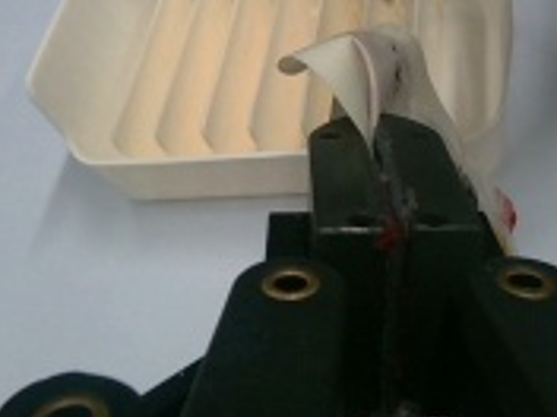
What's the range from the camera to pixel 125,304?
Approx. 0.369 m
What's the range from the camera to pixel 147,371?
Approx. 0.344 m
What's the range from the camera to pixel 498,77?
Approx. 0.311 m
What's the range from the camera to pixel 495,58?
Approx. 0.332 m
